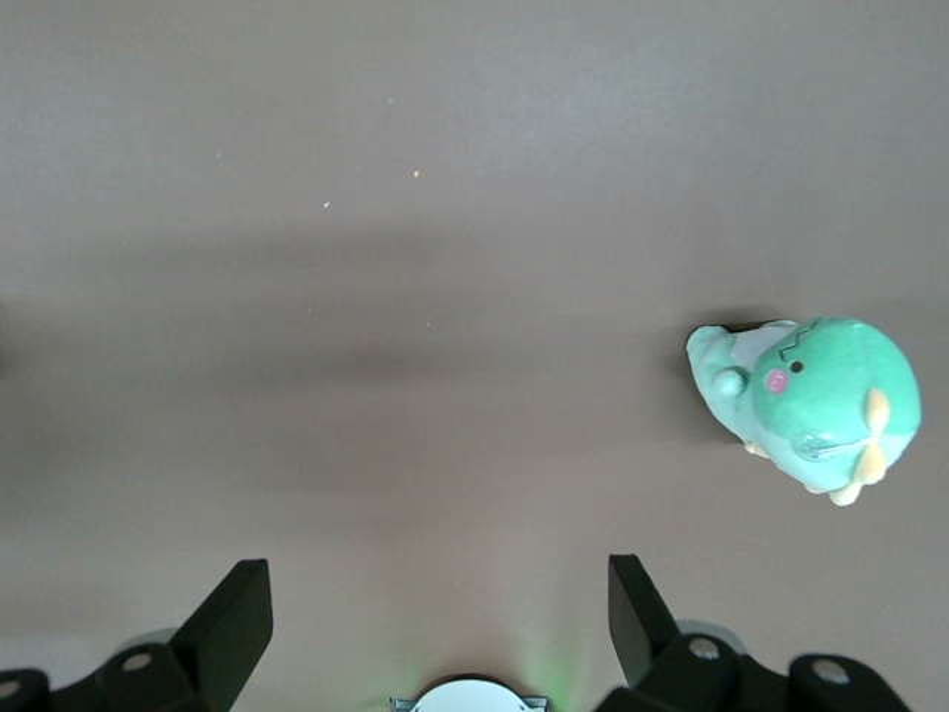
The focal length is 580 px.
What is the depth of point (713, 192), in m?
0.49
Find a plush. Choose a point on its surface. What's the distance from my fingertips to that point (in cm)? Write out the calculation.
Where the fingertips would meet: pixel (440, 567), depth ≈ 16.4 cm
Plush: pixel (819, 396), depth ≈ 37.8 cm
Ahead = object depth − fingertip depth = 37.8 − 16.4 = 21.4 cm
Right of the fingertips ≈ 23.7 cm
Down from the fingertips ≈ -3.4 cm
Total distance = √(ahead² + right² + down²) = √(21.4² + 23.7² + (-3.4)²) = 32.1 cm
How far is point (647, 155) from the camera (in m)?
0.48
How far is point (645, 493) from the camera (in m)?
0.59
